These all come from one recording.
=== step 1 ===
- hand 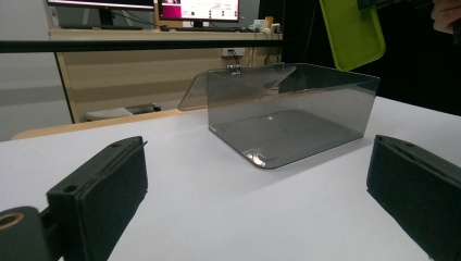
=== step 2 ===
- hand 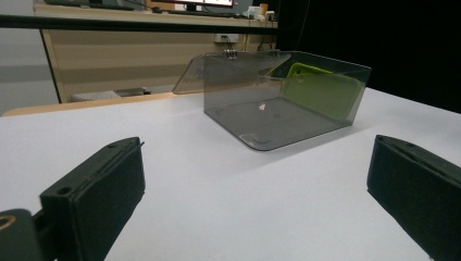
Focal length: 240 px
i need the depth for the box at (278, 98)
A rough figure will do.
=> Maybe 11in.
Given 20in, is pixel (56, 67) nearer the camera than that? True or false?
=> False
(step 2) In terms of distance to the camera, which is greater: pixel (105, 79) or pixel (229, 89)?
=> Pixel (105, 79) is more distant.
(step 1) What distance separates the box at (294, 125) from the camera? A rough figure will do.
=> Depth: 11in.
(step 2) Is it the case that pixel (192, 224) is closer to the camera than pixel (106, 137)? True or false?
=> True
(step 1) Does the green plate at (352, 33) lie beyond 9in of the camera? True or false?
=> True
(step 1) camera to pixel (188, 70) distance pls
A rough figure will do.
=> 61in.
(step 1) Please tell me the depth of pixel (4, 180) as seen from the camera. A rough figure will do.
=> It's roughly 10in from the lens.
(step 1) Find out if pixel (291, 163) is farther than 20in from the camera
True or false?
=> False
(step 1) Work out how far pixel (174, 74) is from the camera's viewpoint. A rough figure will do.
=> That's 59in.
